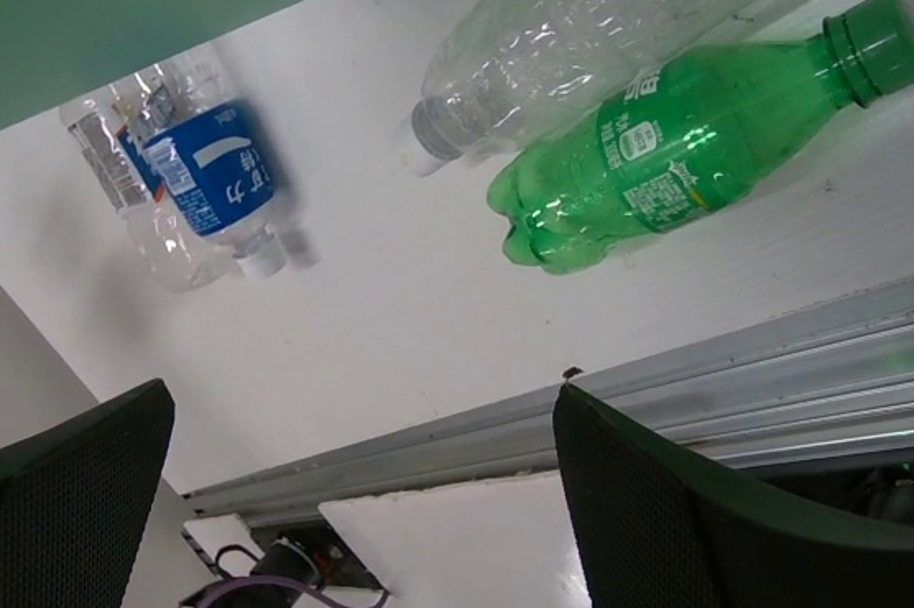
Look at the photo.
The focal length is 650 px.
Q1. To approach the green bottle at (678,147), should a gripper at the image's centre head left or right in the picture?
A1. right

Q2. With the camera turning rightward, would whatever is at the centre of the current view leave the shot later or earlier than the green bottle at (678,147)?
A2. earlier

